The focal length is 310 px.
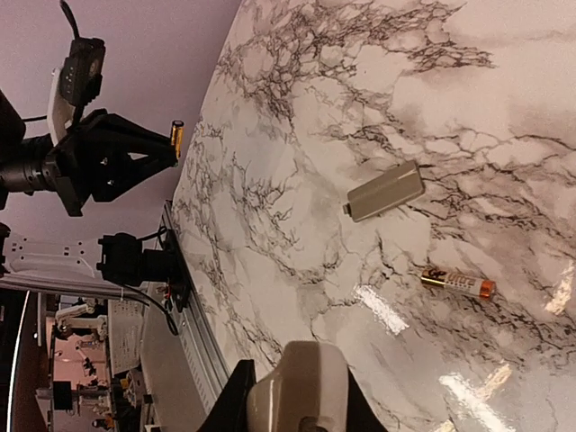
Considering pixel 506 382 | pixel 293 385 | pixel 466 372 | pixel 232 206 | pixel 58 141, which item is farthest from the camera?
pixel 232 206

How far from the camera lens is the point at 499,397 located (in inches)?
4.41

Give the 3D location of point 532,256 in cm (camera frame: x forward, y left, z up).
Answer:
(11.6, -12.2, -2.1)

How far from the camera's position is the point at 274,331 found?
28.6 cm

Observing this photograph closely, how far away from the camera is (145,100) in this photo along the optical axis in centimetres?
60.0

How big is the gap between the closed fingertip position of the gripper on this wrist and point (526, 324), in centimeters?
11.9

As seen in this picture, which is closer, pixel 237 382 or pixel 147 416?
pixel 237 382

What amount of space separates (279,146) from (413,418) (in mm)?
275

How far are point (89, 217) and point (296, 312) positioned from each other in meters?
0.650

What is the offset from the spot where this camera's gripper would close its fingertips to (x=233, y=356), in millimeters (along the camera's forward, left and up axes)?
(253, 60, -122)

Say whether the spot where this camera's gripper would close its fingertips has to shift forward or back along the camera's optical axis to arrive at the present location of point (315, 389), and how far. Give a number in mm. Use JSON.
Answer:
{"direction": "back", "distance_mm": 39}

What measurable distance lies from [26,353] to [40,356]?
0.232 metres

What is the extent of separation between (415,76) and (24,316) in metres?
4.857

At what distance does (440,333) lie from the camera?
0.497ft

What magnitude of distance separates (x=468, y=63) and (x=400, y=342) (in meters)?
0.179

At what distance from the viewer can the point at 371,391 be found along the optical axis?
0.597 feet

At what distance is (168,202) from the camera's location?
0.730 m

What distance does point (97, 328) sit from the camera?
3.955ft

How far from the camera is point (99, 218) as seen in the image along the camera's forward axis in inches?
27.22

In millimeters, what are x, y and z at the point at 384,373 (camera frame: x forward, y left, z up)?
(176, -68, -104)

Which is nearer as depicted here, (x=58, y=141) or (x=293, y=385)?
(x=293, y=385)

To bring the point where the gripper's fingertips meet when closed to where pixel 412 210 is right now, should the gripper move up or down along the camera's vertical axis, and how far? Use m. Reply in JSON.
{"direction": "up", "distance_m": 0.053}

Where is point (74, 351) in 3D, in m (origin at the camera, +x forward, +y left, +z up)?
(2.950, 2.524, -1.681)

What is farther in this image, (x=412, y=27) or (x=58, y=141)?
(x=58, y=141)

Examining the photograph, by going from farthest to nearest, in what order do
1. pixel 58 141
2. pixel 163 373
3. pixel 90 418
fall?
pixel 90 418 → pixel 163 373 → pixel 58 141

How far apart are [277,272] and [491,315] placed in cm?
20.0

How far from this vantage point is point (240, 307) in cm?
34.6
